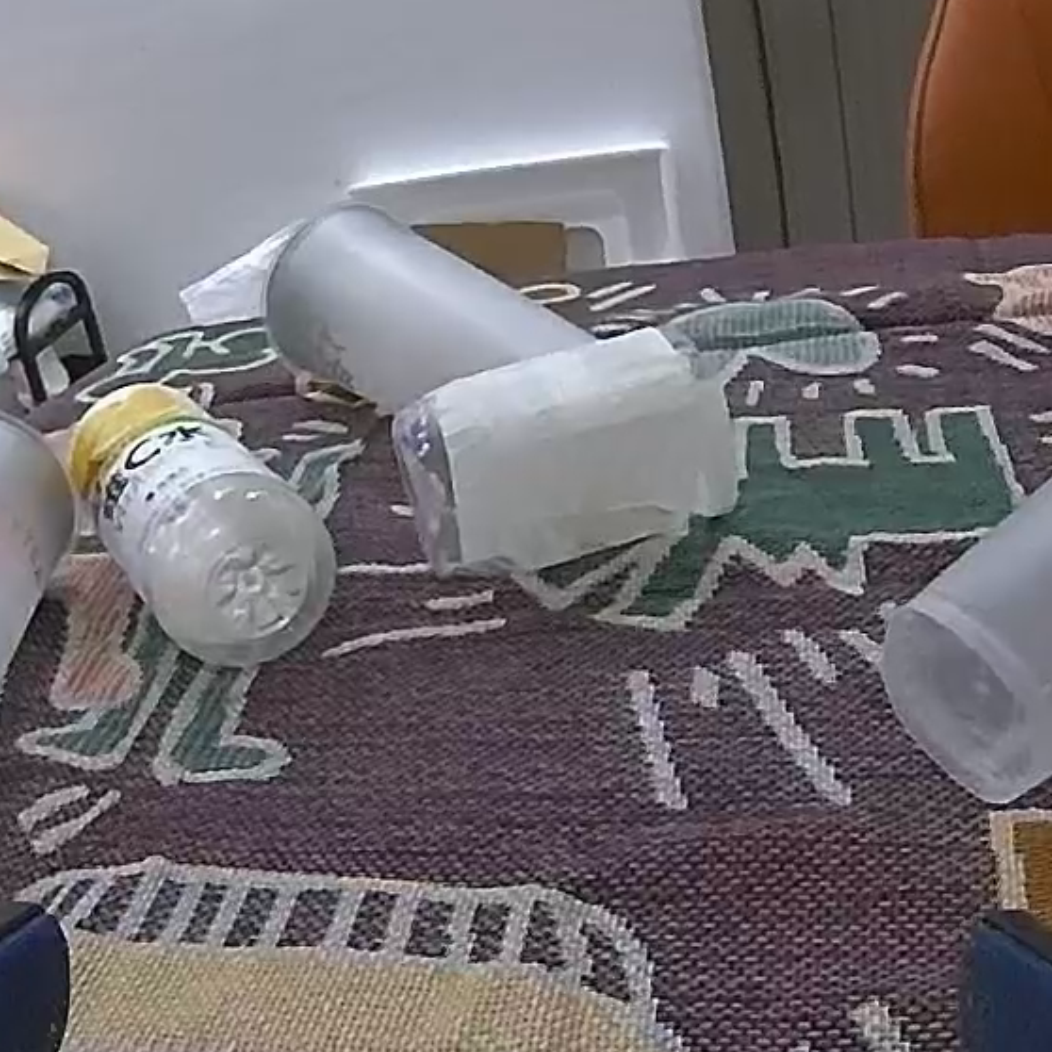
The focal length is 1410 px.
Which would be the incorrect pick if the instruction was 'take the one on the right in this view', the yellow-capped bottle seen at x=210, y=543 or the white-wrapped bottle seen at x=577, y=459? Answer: the yellow-capped bottle
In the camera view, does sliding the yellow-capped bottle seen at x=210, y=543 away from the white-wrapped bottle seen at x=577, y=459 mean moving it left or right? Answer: left
